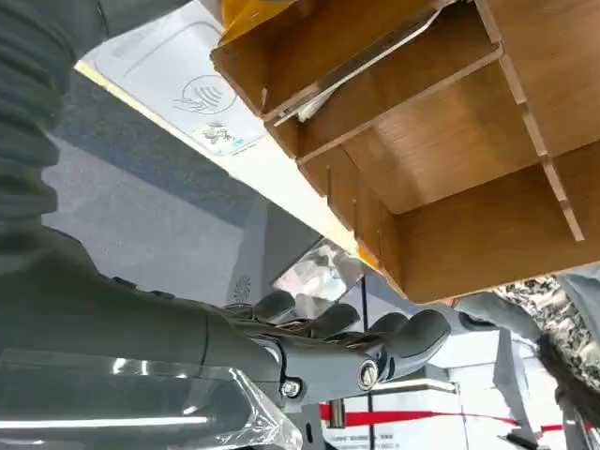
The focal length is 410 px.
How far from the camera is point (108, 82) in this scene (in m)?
0.23

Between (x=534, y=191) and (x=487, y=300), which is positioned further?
(x=487, y=300)

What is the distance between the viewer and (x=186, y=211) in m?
1.77

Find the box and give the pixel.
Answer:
(529, 141)

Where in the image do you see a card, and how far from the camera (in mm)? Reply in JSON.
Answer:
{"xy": [360, 65], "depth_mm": 157}

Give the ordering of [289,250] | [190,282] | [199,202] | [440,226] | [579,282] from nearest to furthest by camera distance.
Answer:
[440,226]
[579,282]
[289,250]
[199,202]
[190,282]

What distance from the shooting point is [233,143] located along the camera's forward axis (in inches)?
10.81

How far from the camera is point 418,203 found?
250mm

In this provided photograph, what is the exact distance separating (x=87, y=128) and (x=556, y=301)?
1406 mm

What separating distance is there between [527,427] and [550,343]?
2.31 m

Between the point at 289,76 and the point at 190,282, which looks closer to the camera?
the point at 289,76

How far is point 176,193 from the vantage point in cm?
166.3

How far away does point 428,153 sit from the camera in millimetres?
224

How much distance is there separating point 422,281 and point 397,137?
3.30 inches

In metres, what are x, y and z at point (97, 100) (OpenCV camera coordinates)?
(-0.599, -0.371, 1.246)

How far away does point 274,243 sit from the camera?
4.060 ft

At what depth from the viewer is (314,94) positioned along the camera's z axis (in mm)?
173

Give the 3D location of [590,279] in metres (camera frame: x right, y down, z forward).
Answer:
(0.524, 0.099, 0.693)

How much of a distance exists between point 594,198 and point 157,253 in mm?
2133
